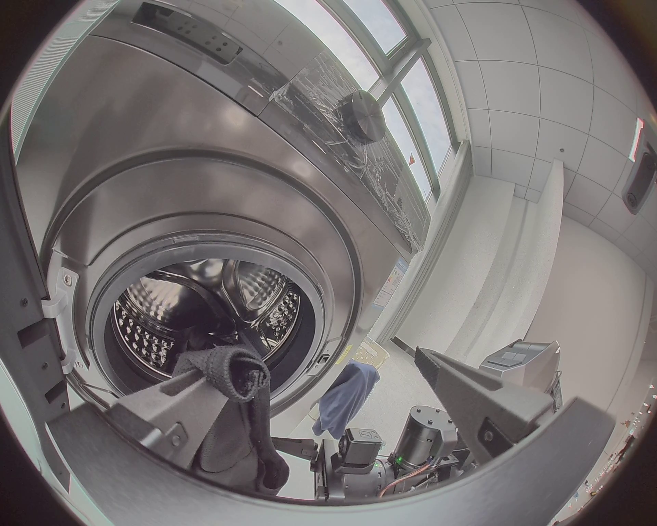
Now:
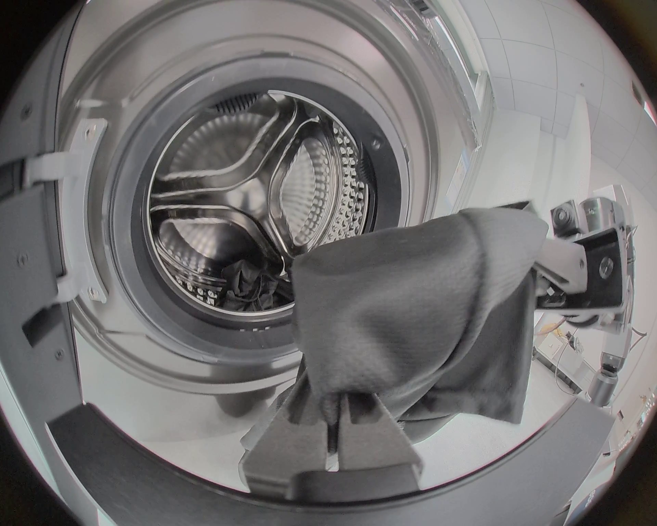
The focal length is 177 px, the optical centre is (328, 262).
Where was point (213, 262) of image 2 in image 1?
[171, 315]
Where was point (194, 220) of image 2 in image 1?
[157, 280]
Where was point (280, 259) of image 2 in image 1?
[232, 320]
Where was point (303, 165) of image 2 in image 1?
hidden
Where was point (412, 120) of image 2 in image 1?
[331, 257]
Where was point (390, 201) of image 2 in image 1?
[309, 316]
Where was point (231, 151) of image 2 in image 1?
hidden
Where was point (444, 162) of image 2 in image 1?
[370, 280]
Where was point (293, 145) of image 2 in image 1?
hidden
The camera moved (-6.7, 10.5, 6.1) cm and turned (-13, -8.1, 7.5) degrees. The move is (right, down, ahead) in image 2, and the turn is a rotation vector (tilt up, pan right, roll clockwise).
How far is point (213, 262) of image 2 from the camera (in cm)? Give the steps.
Same point in image 1: (171, 315)
Lens distortion: too large to triangulate
Depth: about 40.3 cm
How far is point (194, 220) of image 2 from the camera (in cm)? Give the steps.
Same point in image 1: (157, 280)
Lens distortion: too large to triangulate
Depth: about 32.4 cm
